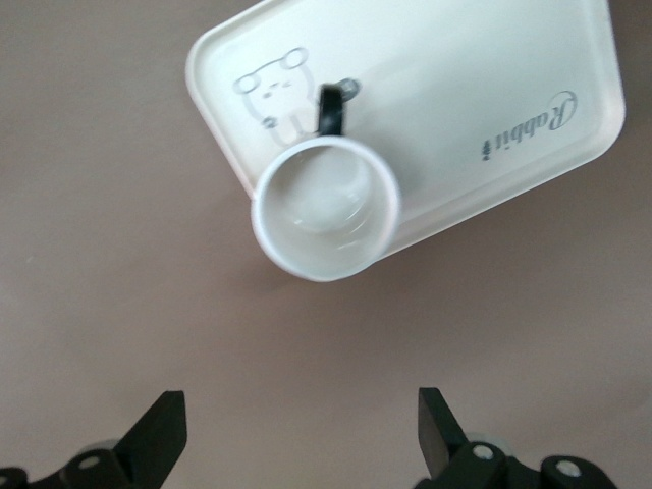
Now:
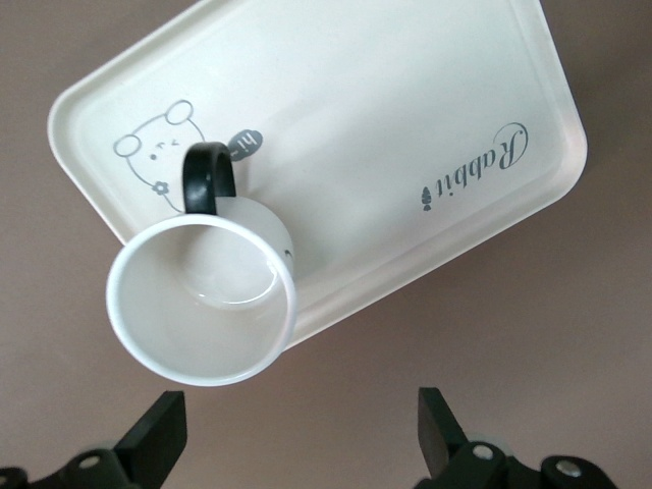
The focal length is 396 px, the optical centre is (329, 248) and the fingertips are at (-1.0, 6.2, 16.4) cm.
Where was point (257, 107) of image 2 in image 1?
[360, 59]
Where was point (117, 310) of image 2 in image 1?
[261, 215]
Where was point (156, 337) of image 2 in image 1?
[284, 242]
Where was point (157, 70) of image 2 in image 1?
[281, 20]
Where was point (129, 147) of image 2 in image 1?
[249, 84]
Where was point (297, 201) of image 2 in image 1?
[382, 142]
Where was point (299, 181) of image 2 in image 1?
[385, 126]
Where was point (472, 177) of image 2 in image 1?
[525, 135]
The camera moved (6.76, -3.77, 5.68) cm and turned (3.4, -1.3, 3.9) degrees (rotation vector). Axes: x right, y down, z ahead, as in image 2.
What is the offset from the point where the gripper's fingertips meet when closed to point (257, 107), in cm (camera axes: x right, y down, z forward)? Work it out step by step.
Match in image 1: (360, 59)
Lens distortion: small
Corrected for the turn = (360, 59) rotated by (-3.4, 1.3, -3.9) degrees = (356, 85)
Shift in x = 356 - 257 = 99 px
Pixels from centre = 356 - 329 = 27 px
Depth = (focal length × move right - pixels from centre × move ahead) / shift = (396 × 6.76 - 27 × 5.68) / 99 = (2676.96 - 153.36) / 99 = 2523.6 / 99 = 25.5 cm
Right of the camera = (x - centre x) × depth / focal length = (257 - 329) × 25.5 / 396 = -4.6 cm
Down from the camera = (y - centre y) × depth / focal length = (107 - 248) × 25.5 / 396 = -9.1 cm
Offset = (right, down, depth) - fingertips = (-4.6, -9.1, 25.5) - (-1.0, 6.2, 16.4) = (-3.6, -15.3, 9.1) cm
Is that point where the fingertips would close? no
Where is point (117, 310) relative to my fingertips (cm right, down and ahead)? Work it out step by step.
Match in image 1: (261, 215)
Lens distortion: small
Corrected for the turn = (261, 215) rotated by (-3.4, 1.3, -3.9) degrees = (269, 243)
Shift in x = 269 - 117 = 152 px
Pixels from centre = 269 - 329 = -60 px
Depth = (focal length × move right - pixels from centre × move ahead) / shift = (396 × 6.76 - (-60) × 5.68) / 152 = (2676.96 - (-340.8)) / 152 = 3017.76 / 152 = 19.9 cm
Right of the camera = (x - centre x) × depth / focal length = (117 - 329) × 19.9 / 396 = -10.7 cm
Down from the camera = (y - centre y) × depth / focal length = (310 - 248) × 19.9 / 396 = 3.1 cm
Offset = (right, down, depth) - fingertips = (-10.7, 3.1, 19.9) - (-1.0, 6.2, 16.4) = (-9.7, -3.1, 3.5) cm
Is that point where the fingertips would close? no
